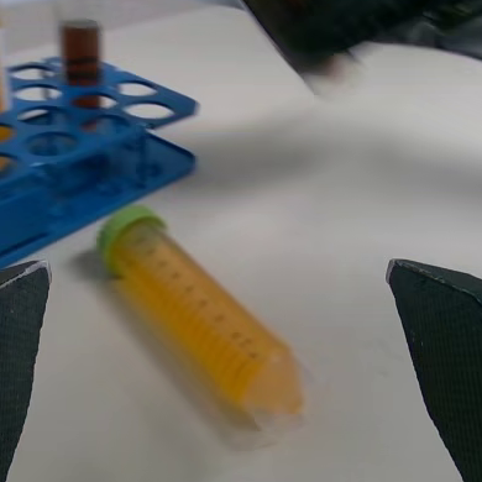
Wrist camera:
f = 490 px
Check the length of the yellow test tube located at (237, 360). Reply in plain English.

It measures roughly 11.5 centimeters.

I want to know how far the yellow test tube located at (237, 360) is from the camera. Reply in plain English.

Looks like 17.0 centimeters.

